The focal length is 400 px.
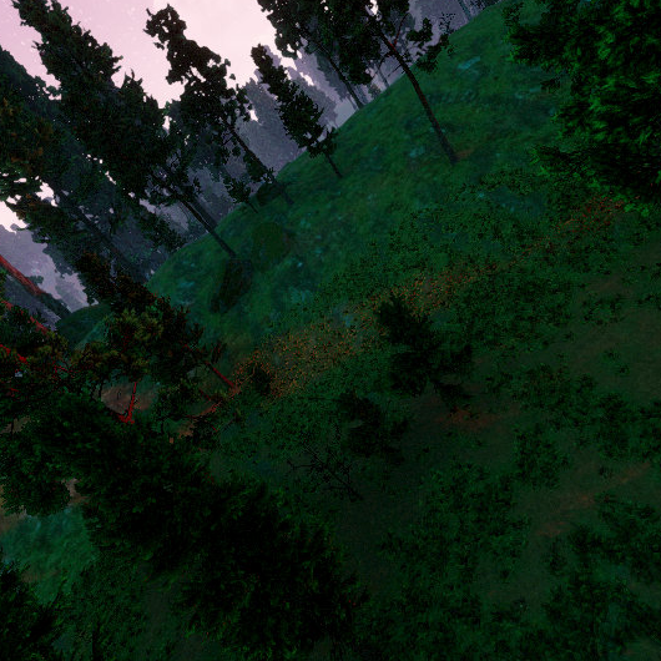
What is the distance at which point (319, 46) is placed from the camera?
56.7m

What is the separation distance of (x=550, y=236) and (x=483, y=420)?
49.7 ft

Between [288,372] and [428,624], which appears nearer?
[428,624]

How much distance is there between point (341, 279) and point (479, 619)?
2857 centimetres

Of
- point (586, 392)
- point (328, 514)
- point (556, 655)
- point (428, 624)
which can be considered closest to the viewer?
point (556, 655)

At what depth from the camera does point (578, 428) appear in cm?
1956

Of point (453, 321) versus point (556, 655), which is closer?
point (556, 655)

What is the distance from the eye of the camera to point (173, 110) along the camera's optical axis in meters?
76.1

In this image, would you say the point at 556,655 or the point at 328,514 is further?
the point at 328,514

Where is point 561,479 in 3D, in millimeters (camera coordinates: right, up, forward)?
(10711, -6837, 18476)

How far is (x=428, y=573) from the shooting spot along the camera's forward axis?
61.0 feet

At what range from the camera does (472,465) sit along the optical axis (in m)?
20.9

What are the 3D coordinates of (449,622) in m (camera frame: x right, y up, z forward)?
(4.97, -12.08, 16.99)

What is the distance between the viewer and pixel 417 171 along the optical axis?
4159 centimetres

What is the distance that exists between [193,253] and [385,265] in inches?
1322

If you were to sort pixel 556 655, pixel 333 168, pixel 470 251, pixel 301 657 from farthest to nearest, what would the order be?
pixel 333 168
pixel 470 251
pixel 301 657
pixel 556 655

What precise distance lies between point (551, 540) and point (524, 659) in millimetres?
4357

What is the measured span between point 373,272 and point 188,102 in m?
27.9

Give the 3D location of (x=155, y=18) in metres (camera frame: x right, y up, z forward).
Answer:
(-18.70, 33.51, 41.74)

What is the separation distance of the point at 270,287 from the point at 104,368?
27479 mm

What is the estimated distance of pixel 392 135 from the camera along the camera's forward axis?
47.9 meters

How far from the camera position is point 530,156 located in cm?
3378

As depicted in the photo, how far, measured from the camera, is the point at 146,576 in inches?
481
